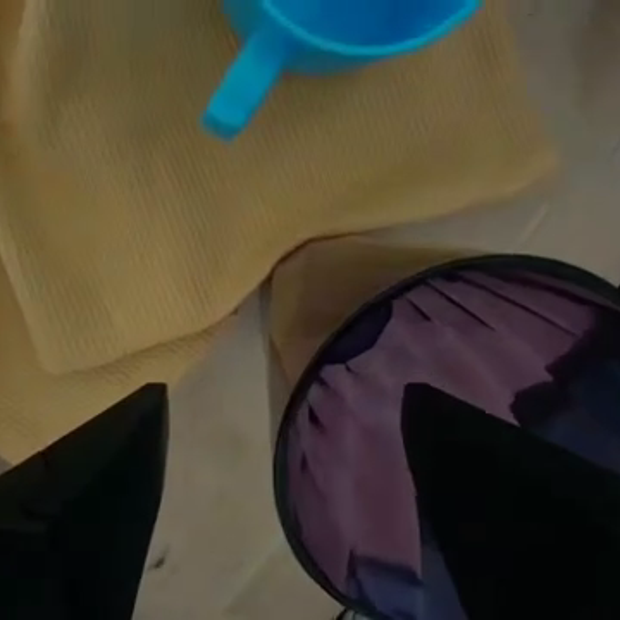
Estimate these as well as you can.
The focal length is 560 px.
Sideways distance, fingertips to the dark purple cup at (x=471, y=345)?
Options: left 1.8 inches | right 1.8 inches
right 1.8 inches
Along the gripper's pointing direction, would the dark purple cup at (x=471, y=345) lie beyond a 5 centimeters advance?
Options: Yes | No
No
